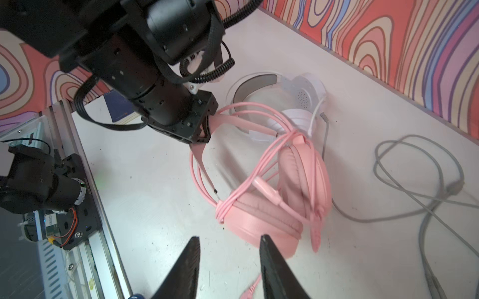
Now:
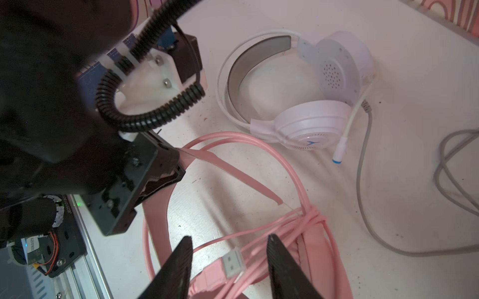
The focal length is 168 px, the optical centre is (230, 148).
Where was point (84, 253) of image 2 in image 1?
[100, 229]
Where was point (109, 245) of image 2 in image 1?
[125, 221]
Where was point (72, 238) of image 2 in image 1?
[90, 215]
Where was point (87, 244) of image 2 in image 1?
[103, 221]
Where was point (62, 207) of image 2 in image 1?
[85, 188]
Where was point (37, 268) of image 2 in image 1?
[52, 242]
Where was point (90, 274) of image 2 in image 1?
[103, 246]
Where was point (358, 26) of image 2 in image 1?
[320, 74]
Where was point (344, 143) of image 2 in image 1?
[310, 133]
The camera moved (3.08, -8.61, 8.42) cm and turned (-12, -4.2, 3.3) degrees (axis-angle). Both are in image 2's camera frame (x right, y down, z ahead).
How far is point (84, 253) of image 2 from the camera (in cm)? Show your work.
In image 1: (100, 229)
Lens distortion: small, but non-square pixels can throw off triangulation
Estimated depth ~ 30.7 cm
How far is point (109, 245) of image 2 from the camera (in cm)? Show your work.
In image 1: (125, 221)
Lens distortion: small, but non-square pixels can throw off triangulation
Estimated depth ~ 30.0 cm
